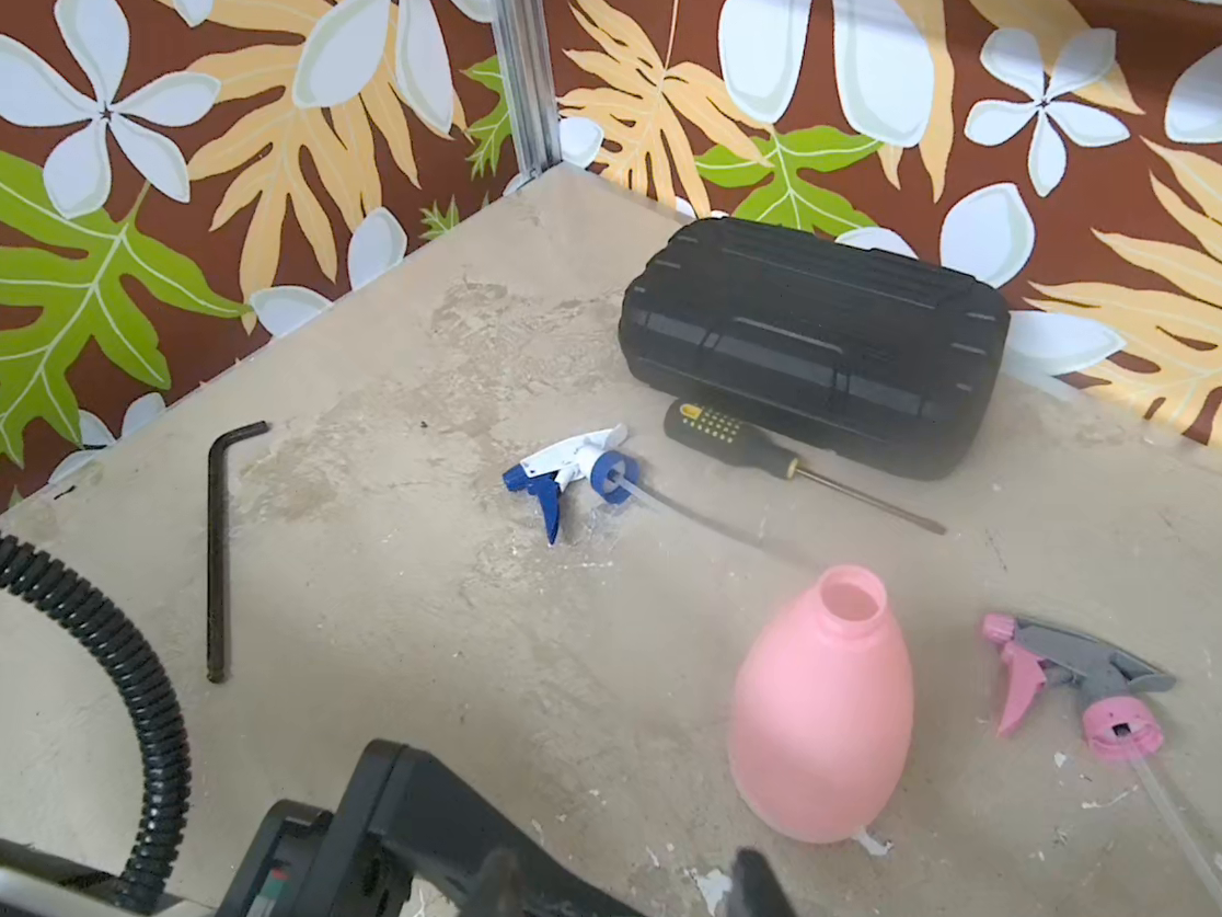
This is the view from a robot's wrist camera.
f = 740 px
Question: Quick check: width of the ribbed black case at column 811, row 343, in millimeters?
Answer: 141 mm.

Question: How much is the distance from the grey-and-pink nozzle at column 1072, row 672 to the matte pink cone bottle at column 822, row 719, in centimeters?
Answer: 18.0 cm.

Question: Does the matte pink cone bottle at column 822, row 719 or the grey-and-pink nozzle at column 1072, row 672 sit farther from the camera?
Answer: The grey-and-pink nozzle.

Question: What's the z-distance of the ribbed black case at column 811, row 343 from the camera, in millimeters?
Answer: 476 mm.

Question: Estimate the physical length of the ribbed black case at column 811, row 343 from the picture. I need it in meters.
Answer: 0.247 m.

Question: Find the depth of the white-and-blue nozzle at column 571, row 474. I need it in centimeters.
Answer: 49.9 cm.

